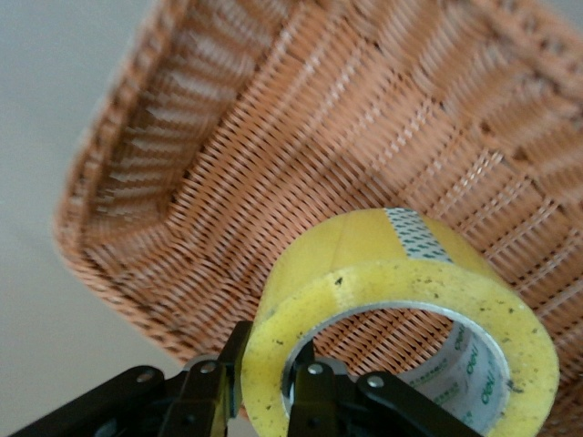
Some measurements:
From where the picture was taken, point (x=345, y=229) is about 13.7 centimeters away.
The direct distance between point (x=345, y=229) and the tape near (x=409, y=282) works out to 3.7 centimeters.
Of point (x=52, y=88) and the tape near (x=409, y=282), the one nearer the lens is the tape near (x=409, y=282).
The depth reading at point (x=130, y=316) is 21.0 centimeters.
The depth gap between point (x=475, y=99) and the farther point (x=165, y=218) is 7.3 centimeters.
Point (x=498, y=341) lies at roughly 11.1 centimeters from the camera.
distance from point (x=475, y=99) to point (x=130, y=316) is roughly 22.4 centimeters
